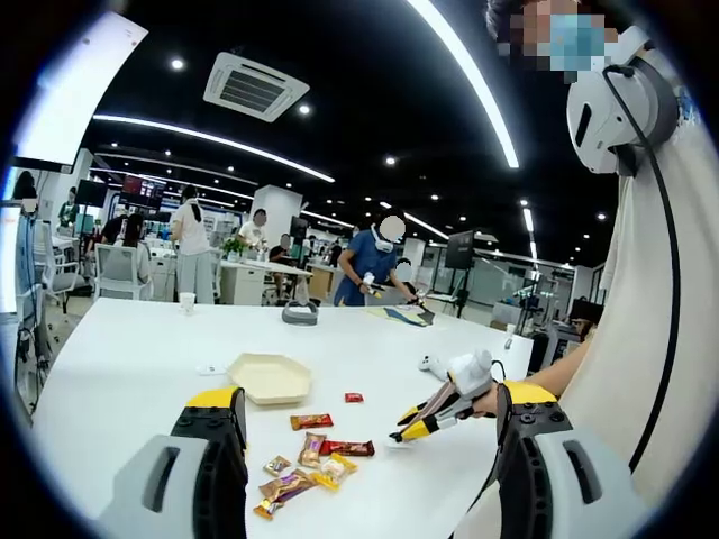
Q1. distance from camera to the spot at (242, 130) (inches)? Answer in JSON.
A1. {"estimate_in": 108.6}

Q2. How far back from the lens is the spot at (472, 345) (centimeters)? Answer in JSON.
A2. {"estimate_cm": 116.6}

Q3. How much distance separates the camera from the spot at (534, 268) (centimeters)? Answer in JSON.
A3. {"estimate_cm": 470.0}

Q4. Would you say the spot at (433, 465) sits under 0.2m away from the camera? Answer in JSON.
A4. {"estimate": false}

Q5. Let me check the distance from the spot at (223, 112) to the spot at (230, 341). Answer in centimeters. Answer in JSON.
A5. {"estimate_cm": 323.9}

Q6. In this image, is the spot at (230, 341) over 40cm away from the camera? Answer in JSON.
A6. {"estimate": true}

